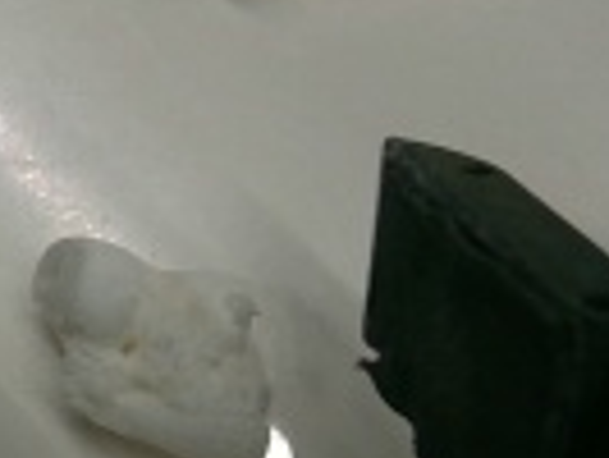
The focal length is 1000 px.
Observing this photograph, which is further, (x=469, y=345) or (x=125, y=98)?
(x=125, y=98)

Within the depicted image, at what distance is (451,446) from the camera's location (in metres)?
0.088

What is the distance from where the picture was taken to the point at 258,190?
13.2 centimetres

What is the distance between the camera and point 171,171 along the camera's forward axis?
0.430ft

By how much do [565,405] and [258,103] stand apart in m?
0.074

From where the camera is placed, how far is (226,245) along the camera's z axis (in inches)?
5.06

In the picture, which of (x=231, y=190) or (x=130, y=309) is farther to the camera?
(x=231, y=190)

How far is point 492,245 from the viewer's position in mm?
81

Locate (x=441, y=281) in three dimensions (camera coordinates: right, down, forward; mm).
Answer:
(11, 4, 87)

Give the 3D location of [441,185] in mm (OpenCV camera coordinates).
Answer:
(11, -4, 90)

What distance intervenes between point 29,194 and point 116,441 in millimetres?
34

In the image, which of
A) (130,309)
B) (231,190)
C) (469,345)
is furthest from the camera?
(231,190)

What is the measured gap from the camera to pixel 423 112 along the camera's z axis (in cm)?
14.0

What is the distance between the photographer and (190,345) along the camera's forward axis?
10.9cm

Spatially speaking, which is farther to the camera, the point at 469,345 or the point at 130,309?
the point at 130,309

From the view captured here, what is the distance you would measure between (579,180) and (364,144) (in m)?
0.027

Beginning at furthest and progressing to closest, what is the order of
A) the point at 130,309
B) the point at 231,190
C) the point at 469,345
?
the point at 231,190 > the point at 130,309 > the point at 469,345

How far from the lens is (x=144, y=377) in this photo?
108 mm

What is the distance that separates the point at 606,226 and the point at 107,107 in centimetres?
6.5

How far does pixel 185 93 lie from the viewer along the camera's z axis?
0.446ft

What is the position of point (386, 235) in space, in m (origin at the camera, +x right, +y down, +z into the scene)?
(0.007, 0.001, 0.096)

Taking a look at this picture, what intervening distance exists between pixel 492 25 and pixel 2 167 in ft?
0.232
